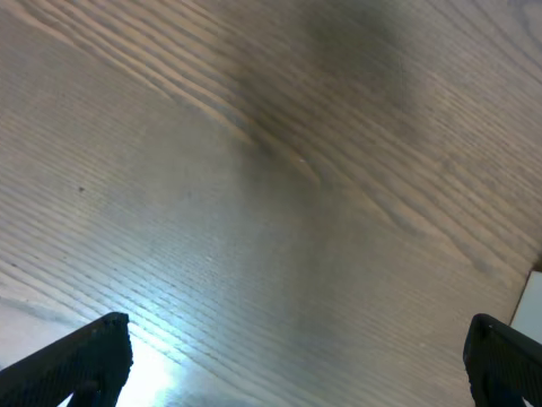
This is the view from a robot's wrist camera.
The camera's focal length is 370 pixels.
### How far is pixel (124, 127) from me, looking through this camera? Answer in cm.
29.0

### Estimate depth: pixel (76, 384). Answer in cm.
7.6

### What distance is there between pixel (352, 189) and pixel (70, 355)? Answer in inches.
10.4

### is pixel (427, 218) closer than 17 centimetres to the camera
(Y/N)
N

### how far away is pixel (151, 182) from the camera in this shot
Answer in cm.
29.1

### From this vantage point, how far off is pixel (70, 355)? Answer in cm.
7.4

